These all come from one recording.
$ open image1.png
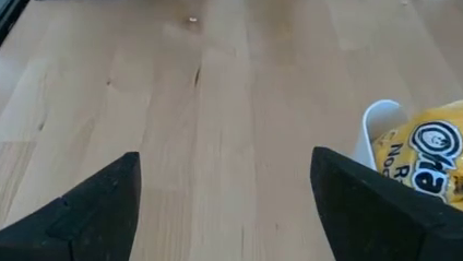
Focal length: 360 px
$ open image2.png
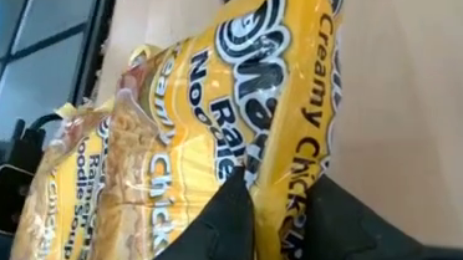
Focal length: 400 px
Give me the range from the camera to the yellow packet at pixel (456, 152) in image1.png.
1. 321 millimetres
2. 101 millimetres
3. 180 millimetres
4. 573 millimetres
3. 180 millimetres
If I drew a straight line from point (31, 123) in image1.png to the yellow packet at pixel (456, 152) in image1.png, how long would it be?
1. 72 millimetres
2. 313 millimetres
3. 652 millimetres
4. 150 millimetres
2. 313 millimetres
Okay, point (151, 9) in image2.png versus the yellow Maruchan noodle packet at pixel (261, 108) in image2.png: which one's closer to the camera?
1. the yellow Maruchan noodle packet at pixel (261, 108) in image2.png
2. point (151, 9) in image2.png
1. the yellow Maruchan noodle packet at pixel (261, 108) in image2.png
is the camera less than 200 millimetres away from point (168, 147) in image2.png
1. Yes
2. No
1. Yes
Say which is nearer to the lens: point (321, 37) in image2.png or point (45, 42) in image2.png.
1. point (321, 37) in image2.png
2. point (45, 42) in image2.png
1. point (321, 37) in image2.png
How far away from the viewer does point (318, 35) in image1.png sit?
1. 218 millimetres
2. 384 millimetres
2. 384 millimetres
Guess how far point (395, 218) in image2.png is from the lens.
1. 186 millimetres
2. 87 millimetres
1. 186 millimetres
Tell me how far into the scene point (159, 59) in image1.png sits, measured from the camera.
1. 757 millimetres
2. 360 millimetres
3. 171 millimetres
2. 360 millimetres
